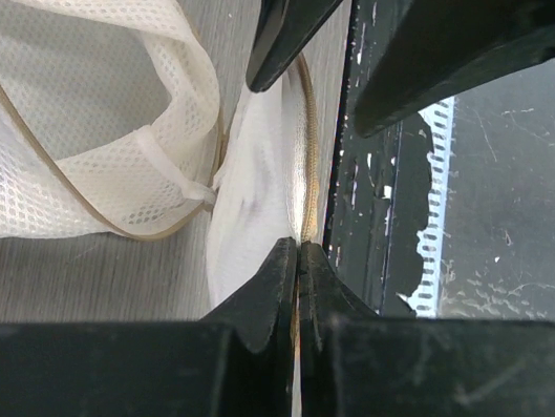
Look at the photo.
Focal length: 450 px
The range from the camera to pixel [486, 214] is 458 millimetres.
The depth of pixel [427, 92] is 148 millimetres.
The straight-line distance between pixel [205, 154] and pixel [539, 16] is 200 millimetres.
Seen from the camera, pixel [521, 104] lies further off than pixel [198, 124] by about 228 millimetres.
